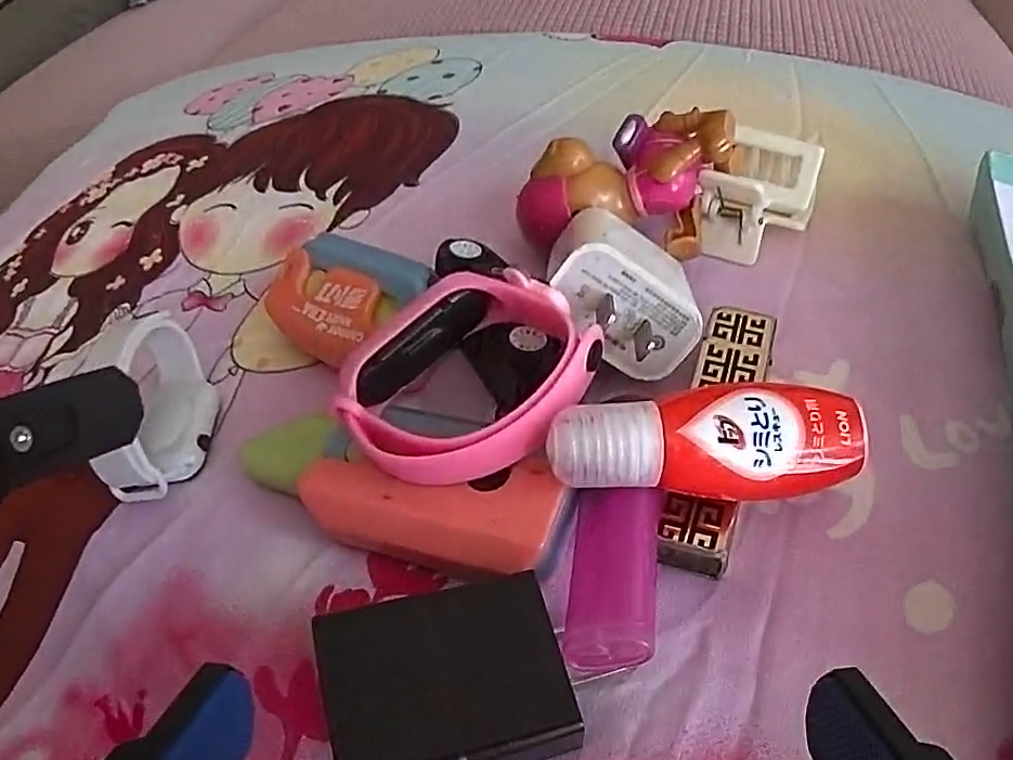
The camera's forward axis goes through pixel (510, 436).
Determine the 3D coordinates of the red bottle in the camera frame, defined as x right, y forward, z up, and express them in centimetres.
4.3, 14.1, 0.8
where is the pink watch relative to the camera? answer as x, y, z in centimetres, using x right, y forward, z up.
-2.5, 16.4, 3.7
